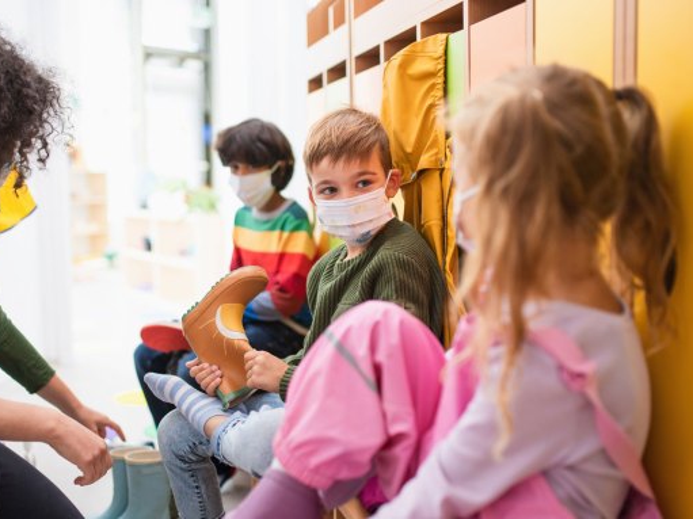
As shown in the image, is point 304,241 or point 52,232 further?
point 52,232

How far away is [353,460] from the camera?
2.89 feet

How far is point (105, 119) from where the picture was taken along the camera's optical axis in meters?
7.46

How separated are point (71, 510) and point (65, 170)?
2536 mm

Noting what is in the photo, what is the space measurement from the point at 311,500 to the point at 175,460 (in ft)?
2.03

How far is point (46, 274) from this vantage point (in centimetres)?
349

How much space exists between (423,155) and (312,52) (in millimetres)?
1036

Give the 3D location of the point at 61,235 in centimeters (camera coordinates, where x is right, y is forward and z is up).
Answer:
(-141, 349, 12)

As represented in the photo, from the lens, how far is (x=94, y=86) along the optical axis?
699cm

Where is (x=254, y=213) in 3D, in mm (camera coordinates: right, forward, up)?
(-290, 2235, 145)

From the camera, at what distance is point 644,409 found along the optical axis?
0.87m

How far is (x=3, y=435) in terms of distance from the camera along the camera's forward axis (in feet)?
3.70

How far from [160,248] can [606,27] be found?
5379mm

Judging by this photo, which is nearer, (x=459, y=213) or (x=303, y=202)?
(x=459, y=213)

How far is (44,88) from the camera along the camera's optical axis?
1.35m

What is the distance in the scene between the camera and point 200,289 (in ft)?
18.2

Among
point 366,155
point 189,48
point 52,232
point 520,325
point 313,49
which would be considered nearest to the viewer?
point 520,325

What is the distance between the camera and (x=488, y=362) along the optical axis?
0.82 m

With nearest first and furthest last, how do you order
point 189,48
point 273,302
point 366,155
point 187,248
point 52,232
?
point 366,155 → point 273,302 → point 52,232 → point 187,248 → point 189,48

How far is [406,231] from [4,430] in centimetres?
82

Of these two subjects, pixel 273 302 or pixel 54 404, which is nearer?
pixel 54 404

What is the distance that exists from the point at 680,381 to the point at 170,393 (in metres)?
0.95

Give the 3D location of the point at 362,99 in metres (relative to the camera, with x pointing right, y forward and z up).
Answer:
(0.04, 1.91, 0.43)
